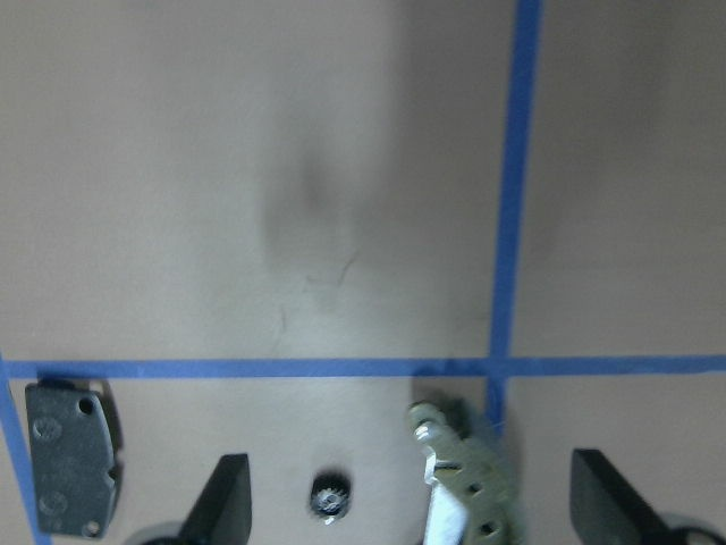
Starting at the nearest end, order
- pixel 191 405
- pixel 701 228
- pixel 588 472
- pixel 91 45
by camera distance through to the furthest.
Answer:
pixel 588 472 < pixel 91 45 < pixel 701 228 < pixel 191 405

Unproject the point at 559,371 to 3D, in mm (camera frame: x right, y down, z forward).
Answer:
(92, 46, 251)

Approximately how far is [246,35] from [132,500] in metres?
0.241

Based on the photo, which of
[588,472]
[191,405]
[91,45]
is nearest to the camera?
[588,472]

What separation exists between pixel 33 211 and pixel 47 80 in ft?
0.186

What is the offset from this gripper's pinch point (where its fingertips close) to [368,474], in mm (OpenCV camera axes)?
(-11, 46, 113)

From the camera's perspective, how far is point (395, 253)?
0.232 m

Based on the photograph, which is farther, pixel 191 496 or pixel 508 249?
pixel 191 496

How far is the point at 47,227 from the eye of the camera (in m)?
0.231

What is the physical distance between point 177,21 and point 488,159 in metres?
0.133

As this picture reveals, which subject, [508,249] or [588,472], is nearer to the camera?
[588,472]

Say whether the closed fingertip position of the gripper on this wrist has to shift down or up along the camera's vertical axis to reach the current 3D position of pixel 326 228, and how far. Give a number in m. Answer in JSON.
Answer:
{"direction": "up", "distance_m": 0.077}

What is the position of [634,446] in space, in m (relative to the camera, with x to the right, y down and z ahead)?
(0.135, 0.087, 0.265)

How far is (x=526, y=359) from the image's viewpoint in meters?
0.249

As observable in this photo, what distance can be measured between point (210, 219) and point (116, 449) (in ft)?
0.441

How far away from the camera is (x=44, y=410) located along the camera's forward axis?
253 mm

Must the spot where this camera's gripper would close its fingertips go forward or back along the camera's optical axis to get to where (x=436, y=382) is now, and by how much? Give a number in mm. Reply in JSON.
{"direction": "forward", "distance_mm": 93}

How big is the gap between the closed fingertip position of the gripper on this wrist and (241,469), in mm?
51

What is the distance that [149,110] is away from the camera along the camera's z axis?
0.699 ft

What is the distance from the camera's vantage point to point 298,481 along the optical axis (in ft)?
0.905

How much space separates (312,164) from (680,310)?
17.8cm

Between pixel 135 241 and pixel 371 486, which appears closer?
pixel 135 241

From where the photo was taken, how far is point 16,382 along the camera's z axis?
0.258 m

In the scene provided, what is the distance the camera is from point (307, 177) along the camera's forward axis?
22.1 cm

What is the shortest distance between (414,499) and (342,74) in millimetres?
213

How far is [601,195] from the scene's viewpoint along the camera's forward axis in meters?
0.222

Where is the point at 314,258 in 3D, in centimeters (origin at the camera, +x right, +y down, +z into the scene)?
(-2.3, -0.7, 23.4)
